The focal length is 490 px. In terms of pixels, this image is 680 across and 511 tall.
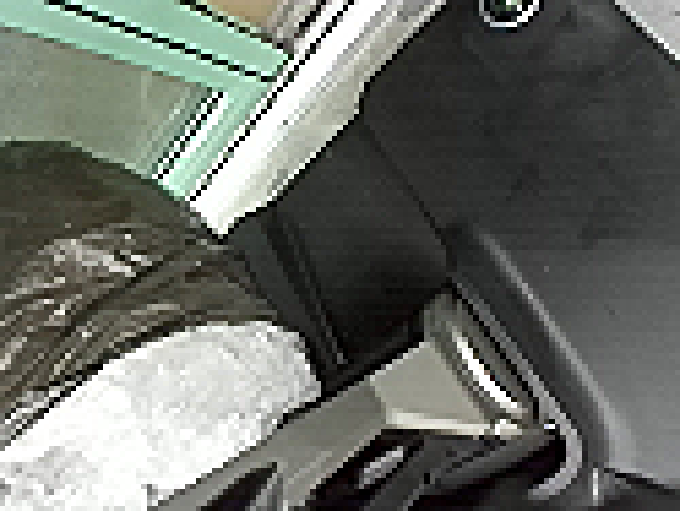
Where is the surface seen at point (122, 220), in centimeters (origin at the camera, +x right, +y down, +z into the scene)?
(-14.4, -2.4, 33.8)

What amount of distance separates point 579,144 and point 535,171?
0.04 metres

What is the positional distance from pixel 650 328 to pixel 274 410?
0.925ft

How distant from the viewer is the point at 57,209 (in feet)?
1.09

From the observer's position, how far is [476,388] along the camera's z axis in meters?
0.34

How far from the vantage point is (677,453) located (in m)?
0.35

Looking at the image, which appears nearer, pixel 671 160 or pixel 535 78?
pixel 671 160

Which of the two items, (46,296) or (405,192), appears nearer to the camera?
(46,296)

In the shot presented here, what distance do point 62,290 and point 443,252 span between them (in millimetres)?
301

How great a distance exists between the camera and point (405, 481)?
0.29 meters

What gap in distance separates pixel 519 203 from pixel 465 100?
0.355 ft

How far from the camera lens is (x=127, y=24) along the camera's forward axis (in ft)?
2.14

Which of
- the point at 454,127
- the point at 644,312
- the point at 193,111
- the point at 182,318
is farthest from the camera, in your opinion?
the point at 193,111

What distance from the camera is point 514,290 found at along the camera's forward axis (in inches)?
16.16

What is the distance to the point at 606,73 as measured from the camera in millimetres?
373

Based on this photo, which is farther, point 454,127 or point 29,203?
point 454,127

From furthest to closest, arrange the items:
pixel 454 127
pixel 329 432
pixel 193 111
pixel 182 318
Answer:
1. pixel 193 111
2. pixel 454 127
3. pixel 182 318
4. pixel 329 432

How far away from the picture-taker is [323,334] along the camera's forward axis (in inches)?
21.52

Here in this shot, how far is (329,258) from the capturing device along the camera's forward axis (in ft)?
1.78

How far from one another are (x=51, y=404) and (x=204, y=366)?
7.7 cm

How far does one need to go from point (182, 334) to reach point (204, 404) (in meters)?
0.04

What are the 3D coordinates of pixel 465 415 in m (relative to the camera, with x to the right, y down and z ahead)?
(0.086, 0.110, 0.332)

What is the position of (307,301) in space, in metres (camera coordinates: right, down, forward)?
(-0.036, 0.053, 0.563)
